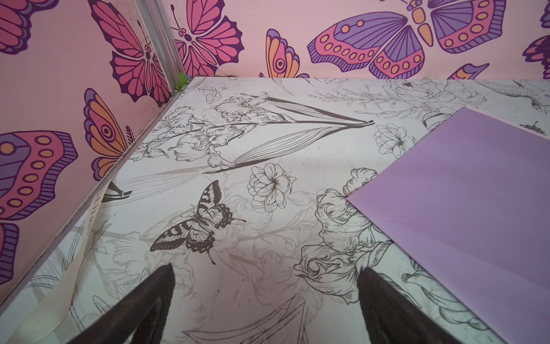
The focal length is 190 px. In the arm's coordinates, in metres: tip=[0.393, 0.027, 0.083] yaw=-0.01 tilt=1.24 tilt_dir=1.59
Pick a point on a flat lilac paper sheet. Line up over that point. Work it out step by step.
Flat lilac paper sheet: pixel (460, 208)
Going straight down, the gripper lands at: (268, 312)
Offset right in the picture: about 0.189 m
Offset up in the picture: about 0.075 m
Picture right, in the arm's axes = (cos(yaw), sin(yaw)) = (cos(-0.01), sin(-0.01)) = (1.000, -0.010)
Picture up, in the arm's axes = (-sin(yaw), cos(yaw)) = (0.010, 1.000)
Move = offset right * picture right + offset up * picture up = 0.189 * (1.000, -0.010) + 0.075 * (0.010, 1.000) = (0.190, 0.073) m
New position = tip + move = (0.393, 0.027) + (0.190, 0.073) = (0.583, 0.100) m
Length of the move = sqrt(0.190^2 + 0.073^2) = 0.204 m
Lined up already (within 0.02 m)? 0.204 >= 0.02, so no
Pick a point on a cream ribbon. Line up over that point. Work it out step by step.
Cream ribbon: pixel (59, 304)
Going straight down, the gripper lands at: (268, 312)
Offset right in the picture: about -0.170 m
Offset up in the picture: about 0.007 m
Picture right, in the arm's axes = (cos(yaw), sin(yaw)) = (cos(-0.01), sin(-0.01)) = (1.000, -0.010)
Picture up, in the arm's axes = (-sin(yaw), cos(yaw)) = (0.010, 1.000)
Move = offset right * picture right + offset up * picture up = -0.170 * (1.000, -0.010) + 0.007 * (0.010, 1.000) = (-0.170, 0.009) m
New position = tip + move = (0.393, 0.027) + (-0.170, 0.009) = (0.223, 0.036) m
Length of the move = sqrt((-0.170)^2 + 0.009^2) = 0.170 m
Lined up already (within 0.02 m)? 0.170 >= 0.02, so no
